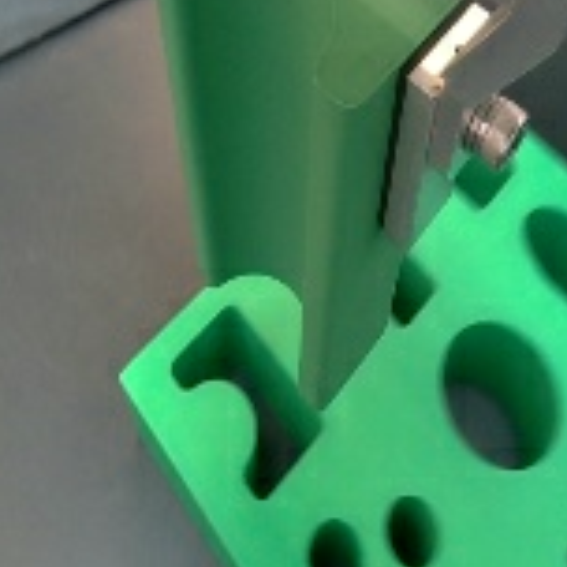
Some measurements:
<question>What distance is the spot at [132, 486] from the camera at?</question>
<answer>That's 28.4 centimeters.</answer>
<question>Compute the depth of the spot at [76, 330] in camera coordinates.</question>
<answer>It's roughly 31.5 centimeters from the lens.</answer>
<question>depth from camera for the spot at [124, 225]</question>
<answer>Its depth is about 34.4 centimeters.</answer>
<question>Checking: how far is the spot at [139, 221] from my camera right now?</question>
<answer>Depth: 34.6 centimeters.</answer>
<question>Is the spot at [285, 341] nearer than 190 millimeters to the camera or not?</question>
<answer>No</answer>
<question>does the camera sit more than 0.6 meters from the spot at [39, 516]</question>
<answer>No</answer>
